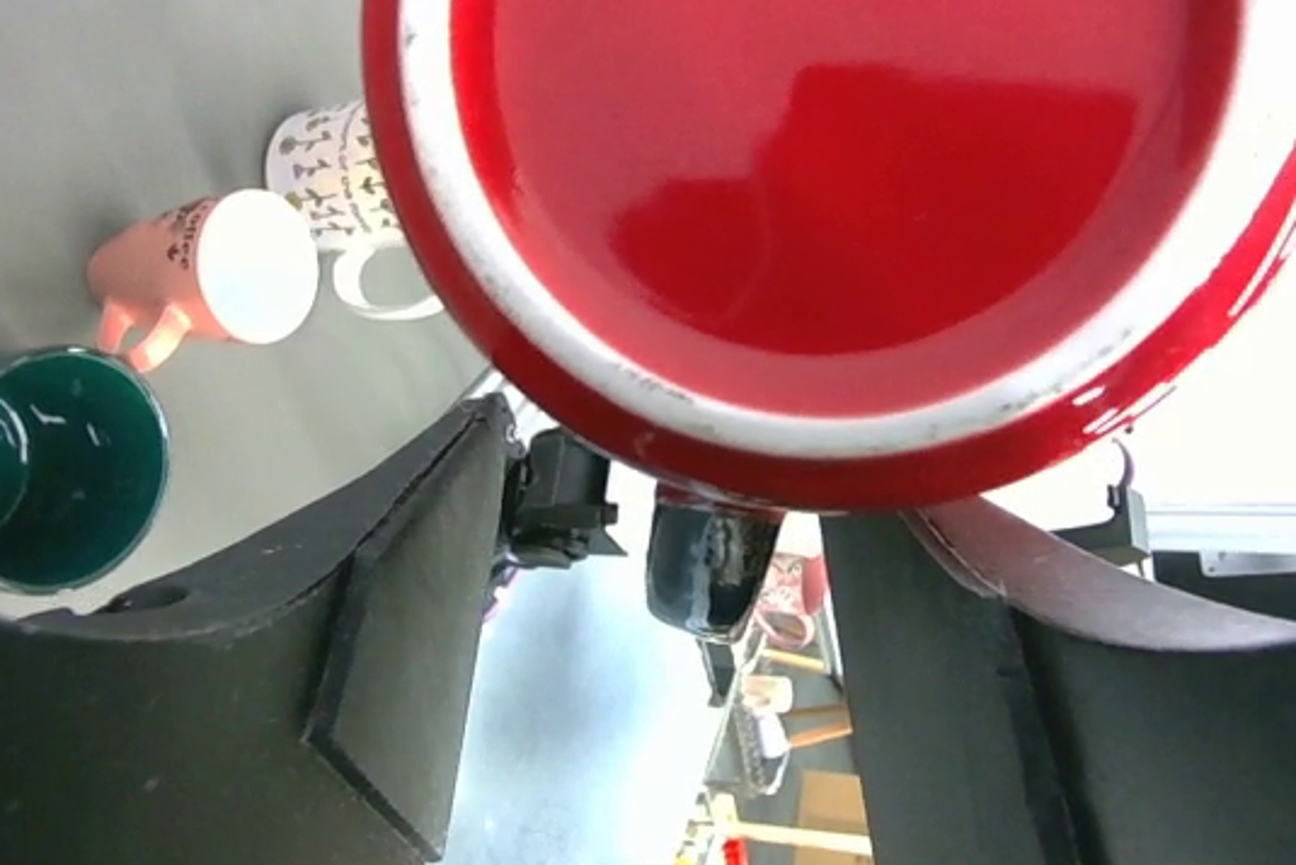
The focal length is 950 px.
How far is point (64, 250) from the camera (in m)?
0.431
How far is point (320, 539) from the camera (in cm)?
8.9
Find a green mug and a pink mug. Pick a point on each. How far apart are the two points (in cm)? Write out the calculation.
Green mug: at (15, 471), depth ≈ 38.8 cm
Pink mug: at (219, 270), depth ≈ 40.9 cm
Difference across the image ≈ 11.3 cm
Depth difference = 40.9 - 38.8 = 2.1 cm
Total distance = √(difference across the image² + depth difference²) = √(11.3² + 2.1²) = 11.5 cm
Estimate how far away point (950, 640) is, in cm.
7.6
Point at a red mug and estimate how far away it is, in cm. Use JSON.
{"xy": [856, 78], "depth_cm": 8.5}
